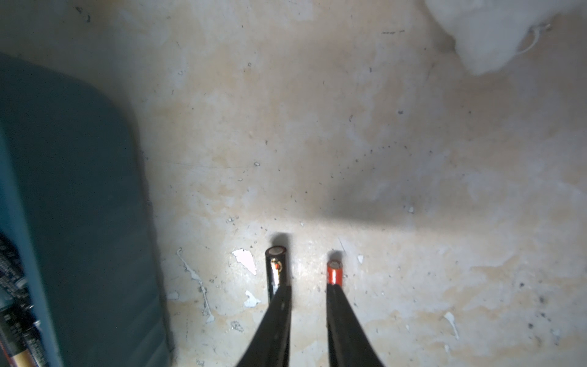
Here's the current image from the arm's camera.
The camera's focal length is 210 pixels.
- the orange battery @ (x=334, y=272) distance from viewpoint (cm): 13
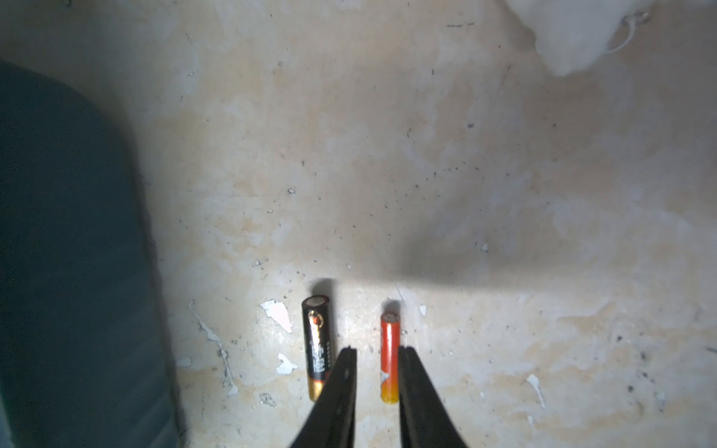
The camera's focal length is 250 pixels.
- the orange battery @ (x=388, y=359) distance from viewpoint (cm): 13
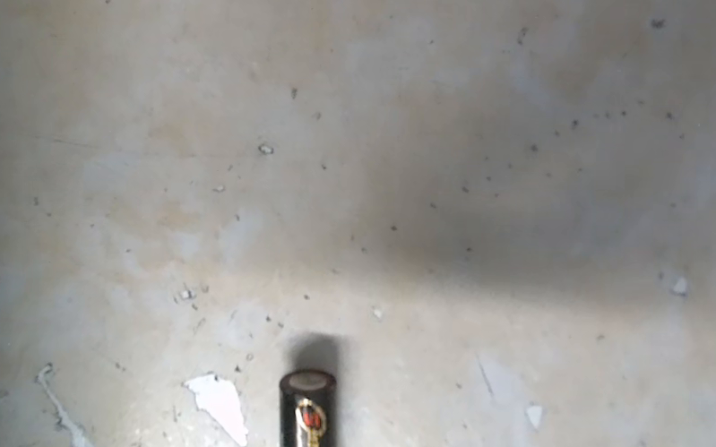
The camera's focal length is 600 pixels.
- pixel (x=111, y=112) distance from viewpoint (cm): 14
